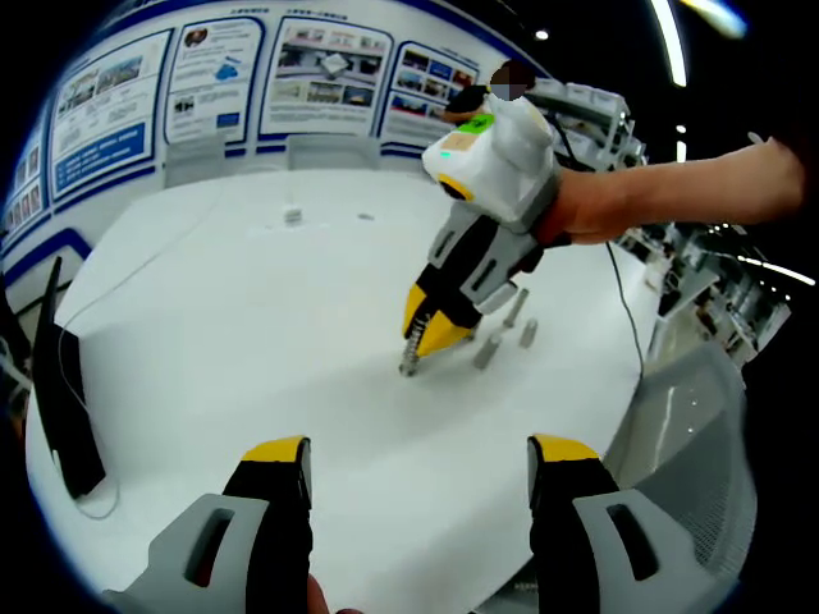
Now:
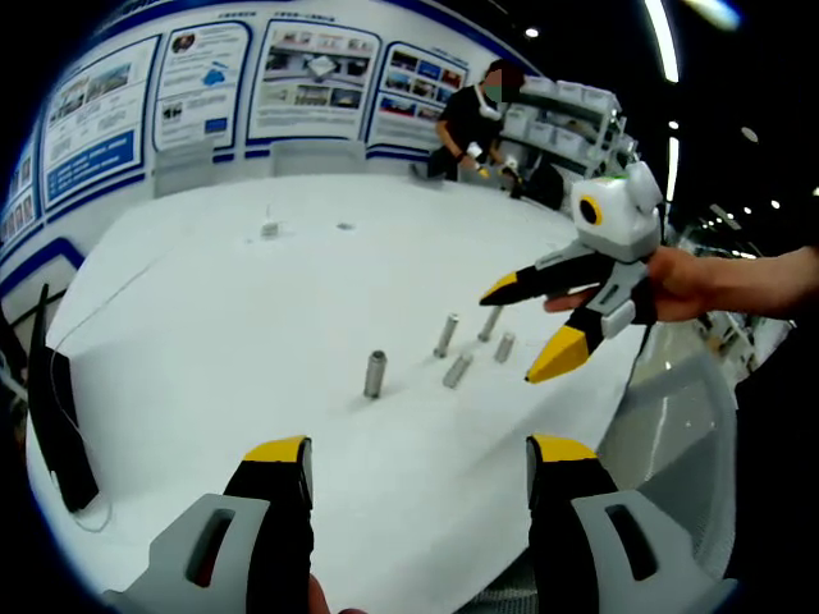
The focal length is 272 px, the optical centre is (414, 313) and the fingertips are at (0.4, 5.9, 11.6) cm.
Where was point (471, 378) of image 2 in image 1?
[497, 361]
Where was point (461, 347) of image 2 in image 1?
[488, 331]
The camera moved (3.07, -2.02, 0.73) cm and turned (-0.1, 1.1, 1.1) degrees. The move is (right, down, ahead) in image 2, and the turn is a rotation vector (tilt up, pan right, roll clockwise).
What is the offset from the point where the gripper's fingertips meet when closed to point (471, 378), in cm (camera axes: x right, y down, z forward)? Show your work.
Match in image 1: (497, 361)
Lens distortion: too large to triangulate
Depth ≈ 30.1 cm
Right of the camera ≈ 6.4 cm
Down from the camera ≈ 7.4 cm
Offset = (right, down, depth) - fingertips = (6.4, 7.4, 30.1) - (0.4, 5.9, 11.6) = (6.0, 1.5, 18.5) cm
If I closed now, would that point be between the fingertips? no
